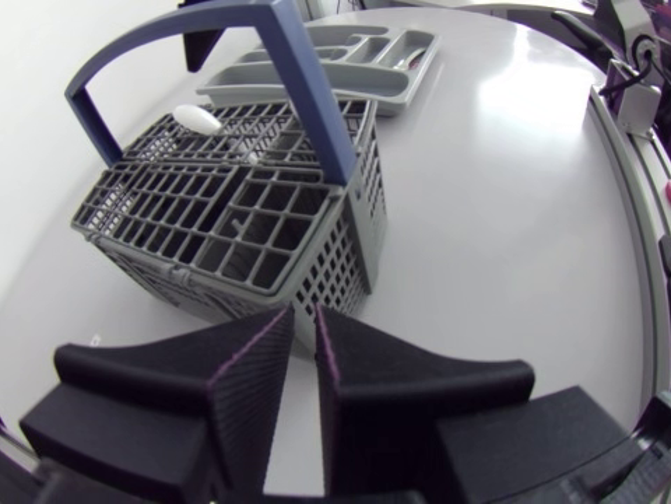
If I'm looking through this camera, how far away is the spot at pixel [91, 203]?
19.7 centimetres.
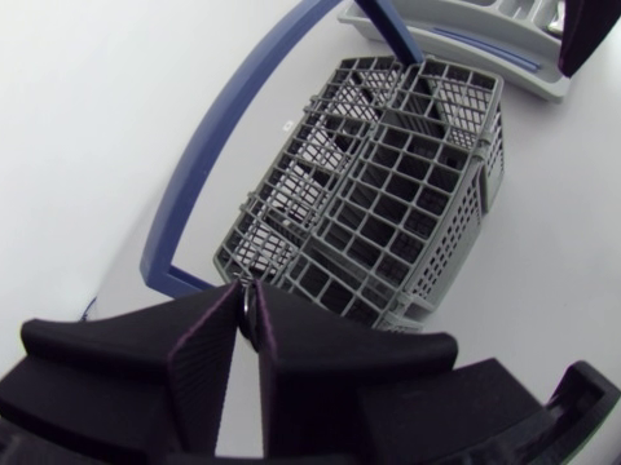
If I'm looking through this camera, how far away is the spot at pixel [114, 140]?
51.3 centimetres.
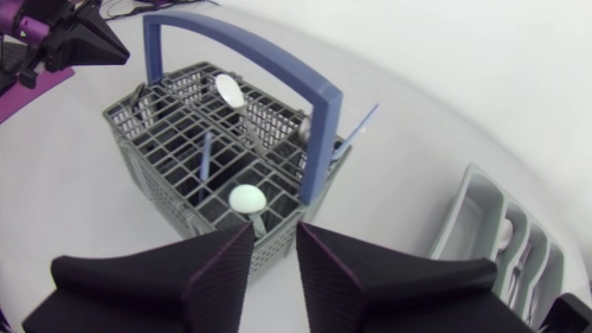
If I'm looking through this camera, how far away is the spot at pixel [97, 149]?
33.3 centimetres.
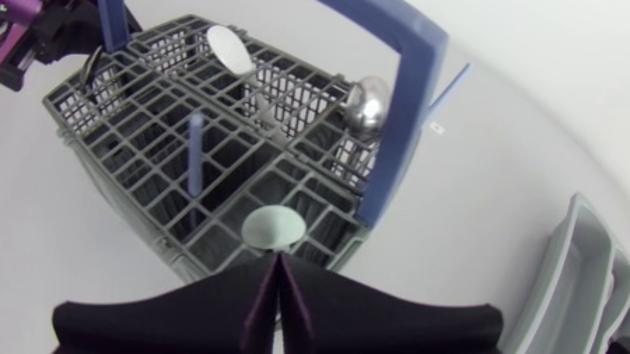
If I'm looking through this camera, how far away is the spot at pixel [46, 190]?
23.9 centimetres.
